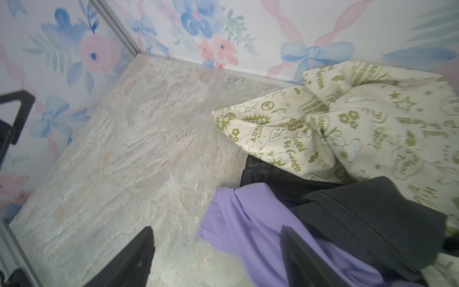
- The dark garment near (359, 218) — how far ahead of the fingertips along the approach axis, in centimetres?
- The fingertips would draw level with the dark garment near (359, 218) after a forward move of 6.5 centimeters.
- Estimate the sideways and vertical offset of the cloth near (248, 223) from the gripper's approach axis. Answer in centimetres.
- The sideways and vertical offset from the gripper's axis to the cloth near (248, 223) is 5.3 centimeters to the right and 14.0 centimeters down.
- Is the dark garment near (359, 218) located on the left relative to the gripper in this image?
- No
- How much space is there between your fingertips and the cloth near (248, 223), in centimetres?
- The cloth near (248, 223) is located 19.0 centimeters from the end effector's fingertips.
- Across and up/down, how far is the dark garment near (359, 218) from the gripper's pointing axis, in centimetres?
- To line the gripper up with the dark garment near (359, 218) in its own frame, it should move 16.5 centimeters to the right and 6.7 centimeters down.
